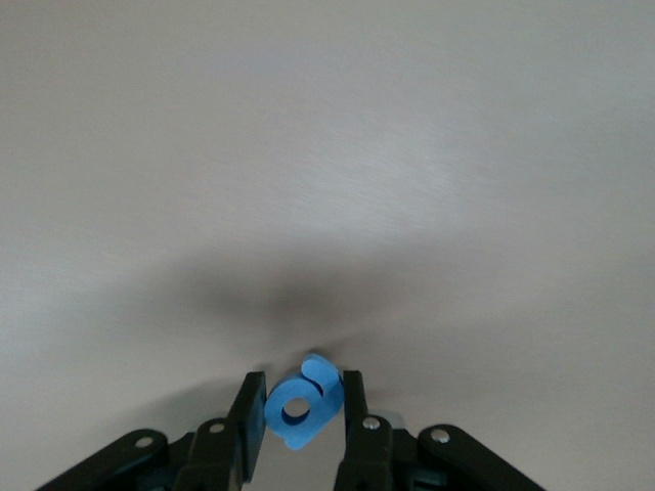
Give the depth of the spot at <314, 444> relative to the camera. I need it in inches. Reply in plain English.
The camera sees the spot at <314, 444> at a depth of 6.5in.

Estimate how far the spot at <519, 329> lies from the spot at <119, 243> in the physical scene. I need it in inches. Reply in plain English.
The spot at <119, 243> and the spot at <519, 329> sit about 6.7in from each other.

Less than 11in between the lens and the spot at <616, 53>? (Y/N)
Y.

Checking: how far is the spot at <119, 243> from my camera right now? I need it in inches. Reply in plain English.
In this image, the depth of the spot at <119, 243> is roughly 6.4in.

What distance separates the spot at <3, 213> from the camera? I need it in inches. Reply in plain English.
The spot at <3, 213> appears at a camera distance of 6.4in.

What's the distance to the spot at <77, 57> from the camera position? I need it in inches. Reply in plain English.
The distance from the camera to the spot at <77, 57> is 6.3in.

